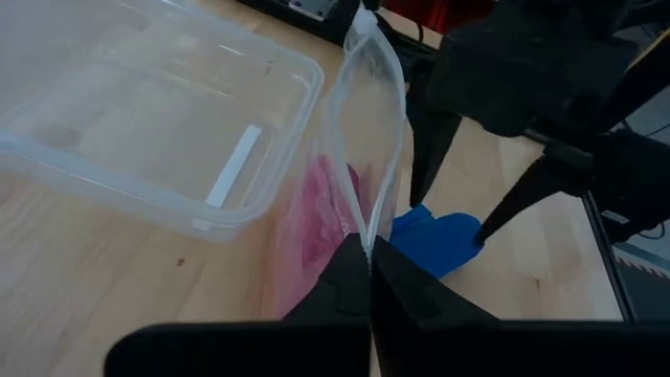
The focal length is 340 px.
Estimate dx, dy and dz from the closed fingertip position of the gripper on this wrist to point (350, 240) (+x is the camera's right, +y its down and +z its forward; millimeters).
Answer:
(-6, -4, -7)

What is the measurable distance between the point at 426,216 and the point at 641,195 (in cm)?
15.9

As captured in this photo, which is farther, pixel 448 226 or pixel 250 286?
pixel 448 226

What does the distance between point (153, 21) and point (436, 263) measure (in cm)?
37.7

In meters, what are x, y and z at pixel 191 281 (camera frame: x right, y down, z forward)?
(-0.095, 0.058, 0.220)

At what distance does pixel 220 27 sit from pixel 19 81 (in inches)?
6.41

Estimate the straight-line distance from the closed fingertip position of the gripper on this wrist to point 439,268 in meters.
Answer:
0.165

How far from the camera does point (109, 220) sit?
0.743ft

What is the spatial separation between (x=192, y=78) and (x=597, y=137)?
33.0 centimetres

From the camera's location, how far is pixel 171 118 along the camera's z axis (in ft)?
0.962

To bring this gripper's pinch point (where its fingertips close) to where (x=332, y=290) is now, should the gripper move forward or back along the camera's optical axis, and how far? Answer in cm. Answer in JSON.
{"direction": "back", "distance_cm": 4.0}

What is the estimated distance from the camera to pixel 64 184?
0.231m

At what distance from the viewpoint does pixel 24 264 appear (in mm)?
196

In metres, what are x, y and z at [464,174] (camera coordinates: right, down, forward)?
(0.143, -0.020, 0.382)

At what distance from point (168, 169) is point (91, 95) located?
3.86 inches

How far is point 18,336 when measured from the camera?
17.6 cm

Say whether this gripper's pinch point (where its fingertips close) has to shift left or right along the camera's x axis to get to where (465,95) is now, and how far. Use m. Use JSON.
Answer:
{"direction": "right", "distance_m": 0.046}

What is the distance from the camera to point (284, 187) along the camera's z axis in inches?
11.38

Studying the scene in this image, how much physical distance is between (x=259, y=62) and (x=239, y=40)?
86mm

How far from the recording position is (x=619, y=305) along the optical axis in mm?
335

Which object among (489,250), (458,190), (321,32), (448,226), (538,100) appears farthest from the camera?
(321,32)

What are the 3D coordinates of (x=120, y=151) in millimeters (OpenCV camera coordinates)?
(-167, -31, 259)

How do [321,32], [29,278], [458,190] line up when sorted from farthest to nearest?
[321,32]
[458,190]
[29,278]

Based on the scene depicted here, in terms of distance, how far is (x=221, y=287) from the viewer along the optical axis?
22.4 centimetres

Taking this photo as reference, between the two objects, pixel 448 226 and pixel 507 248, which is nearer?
pixel 448 226

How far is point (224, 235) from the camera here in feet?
0.813
